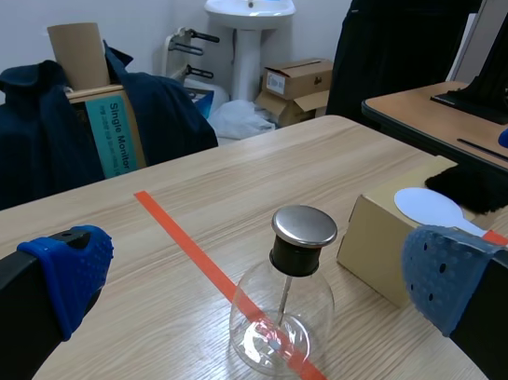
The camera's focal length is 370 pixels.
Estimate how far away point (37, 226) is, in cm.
48.9
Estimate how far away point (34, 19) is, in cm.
130.5
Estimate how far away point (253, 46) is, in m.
2.387
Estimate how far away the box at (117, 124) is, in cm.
63.4
